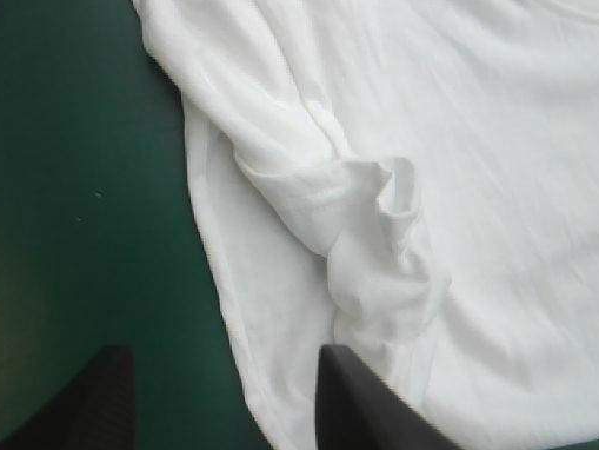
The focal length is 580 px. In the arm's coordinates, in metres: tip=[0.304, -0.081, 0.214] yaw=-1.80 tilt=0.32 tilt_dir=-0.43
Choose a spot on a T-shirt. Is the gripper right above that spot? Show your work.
T-shirt: pixel (395, 138)
Where the gripper would land: (207, 292)
Error right in the picture ≈ 0.084 m
Error up in the picture ≈ 0.066 m
Picture right, in the arm's axes = (cos(yaw), sin(yaw)) = (cos(-1.80), sin(-1.80)) = (-0.227, -0.974)
Picture up, in the arm's axes = (-sin(yaw), cos(yaw)) = (0.974, -0.227)
Move = error right × picture right + error up × picture up = 0.084 × (-0.227, -0.974) + 0.066 × (0.974, -0.227) = (0.045, -0.097) m
New position = tip + move = (0.304, -0.081) + (0.045, -0.097) = (0.349, -0.178) m
Length of the move = √(0.045² + (-0.097)²) = 0.107 m
Lined up (within 0.02 m)? 0.107 ≥ 0.02, so no
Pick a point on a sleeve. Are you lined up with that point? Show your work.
Sleeve: pixel (233, 41)
Where the gripper would land: (207, 292)
Error right in the picture ≈ 0.014 m
Error up in the picture ≈ 0.107 m
Picture right, in the arm's axes = (cos(yaw), sin(yaw)) = (cos(-1.80), sin(-1.80)) = (-0.227, -0.974)
Picture up, in the arm's axes = (-sin(yaw), cos(yaw)) = (0.974, -0.227)
Move = error right × picture right + error up × picture up = 0.014 × (-0.227, -0.974) + 0.107 × (0.974, -0.227) = (0.101, -0.038) m
New position = tip + move = (0.304, -0.081) + (0.101, -0.038) = (0.405, -0.119) m
Length of the move = √(0.101² + (-0.038)²) = 0.108 m
Lined up (within 0.02 m)? 0.108 ≥ 0.02, so no
